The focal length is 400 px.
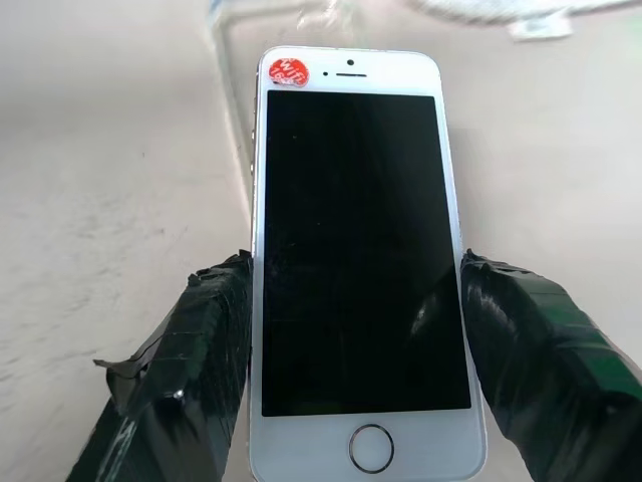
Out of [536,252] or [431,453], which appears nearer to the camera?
[431,453]

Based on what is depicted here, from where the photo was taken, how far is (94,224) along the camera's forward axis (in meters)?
0.128

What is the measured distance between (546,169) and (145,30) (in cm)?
16.4

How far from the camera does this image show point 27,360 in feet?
0.367

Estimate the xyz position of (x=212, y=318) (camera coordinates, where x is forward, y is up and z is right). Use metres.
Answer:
(0.068, -0.013, -0.018)

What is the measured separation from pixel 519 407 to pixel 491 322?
17 mm

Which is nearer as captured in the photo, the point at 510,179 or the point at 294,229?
the point at 294,229

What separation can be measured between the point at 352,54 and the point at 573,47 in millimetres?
117

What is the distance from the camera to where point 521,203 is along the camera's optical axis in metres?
0.142

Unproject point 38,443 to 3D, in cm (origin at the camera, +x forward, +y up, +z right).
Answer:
(10.5, -5.4, -7.4)

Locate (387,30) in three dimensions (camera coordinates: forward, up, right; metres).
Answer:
(0.165, 0.088, 0.030)

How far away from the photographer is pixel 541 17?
0.172 m

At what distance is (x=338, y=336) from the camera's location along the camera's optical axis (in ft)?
0.305

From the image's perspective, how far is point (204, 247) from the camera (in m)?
0.128

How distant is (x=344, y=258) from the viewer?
0.100m

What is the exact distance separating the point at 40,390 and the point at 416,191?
0.118 meters

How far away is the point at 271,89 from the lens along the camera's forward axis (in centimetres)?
11.3

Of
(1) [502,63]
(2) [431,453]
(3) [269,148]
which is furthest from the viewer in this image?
(1) [502,63]

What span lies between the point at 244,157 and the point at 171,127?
0.029m

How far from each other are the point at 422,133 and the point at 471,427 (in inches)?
3.04

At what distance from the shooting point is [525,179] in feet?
0.479

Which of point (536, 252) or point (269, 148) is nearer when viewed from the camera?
point (269, 148)

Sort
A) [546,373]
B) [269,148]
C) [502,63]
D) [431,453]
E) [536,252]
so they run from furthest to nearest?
[502,63] > [536,252] > [269,148] > [431,453] > [546,373]
